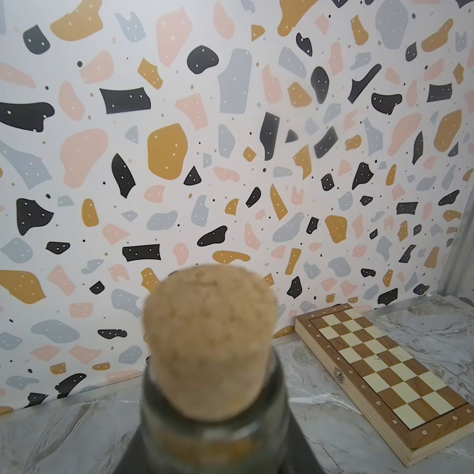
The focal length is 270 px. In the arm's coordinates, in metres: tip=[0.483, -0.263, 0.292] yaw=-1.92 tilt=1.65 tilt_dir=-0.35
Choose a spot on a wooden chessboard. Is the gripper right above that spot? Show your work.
Wooden chessboard: at (418, 413)
Where the gripper would land: below the image
Gap right in the image ≈ 0.247 m
Gap up in the image ≈ 0.169 m
Image right, in the arm's axes = (cos(yaw), sin(yaw)) = (cos(-1.92), sin(-1.92)) = (-0.342, -0.940)
Image up, in the arm's axes = (-sin(yaw), cos(yaw)) = (0.940, -0.342)
Move = gap right × image right + gap up × image up = 0.247 × (-0.342, -0.940) + 0.169 × (0.940, -0.342) = (0.074, -0.290) m
Target = tip + move = (0.483, -0.263) + (0.074, -0.290) = (0.557, -0.553) m
Distance to move = √(0.074² + (-0.290)²) = 0.299 m
Lined up (within 0.02 m)? 0.299 ≥ 0.02, so no
